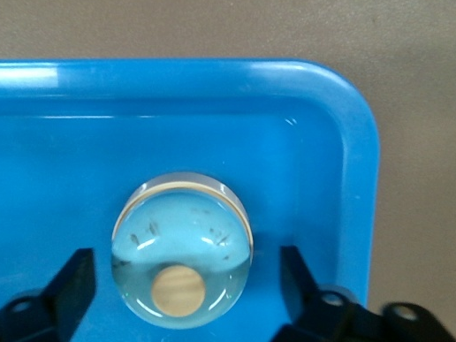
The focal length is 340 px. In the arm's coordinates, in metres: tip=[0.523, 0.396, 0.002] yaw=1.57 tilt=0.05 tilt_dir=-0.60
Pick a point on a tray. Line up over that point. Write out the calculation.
Tray: at (40, 147)
Going straight down, the gripper lands at: (187, 255)
Gap right in the image ≈ -0.067 m
Gap up in the image ≈ 0.053 m
Image right, in the arm's axes = (cos(yaw), sin(yaw)) = (cos(1.57), sin(1.57)) = (0.001, 1.000)
Image up, in the arm's axes = (-sin(yaw), cos(yaw)) = (-1.000, 0.001)
Move = gap right * image right + gap up * image up = -0.067 * (0.001, 1.000) + 0.053 * (-1.000, 0.001) = (-0.053, -0.067) m
Goal = tip + move = (0.523, 0.396) + (-0.053, -0.067) = (0.470, 0.329) m
Distance to move = sqrt((-0.053)^2 + (-0.067)^2) = 0.085 m
Lined up before moving (within 0.02 m)? 0.085 >= 0.02, so no
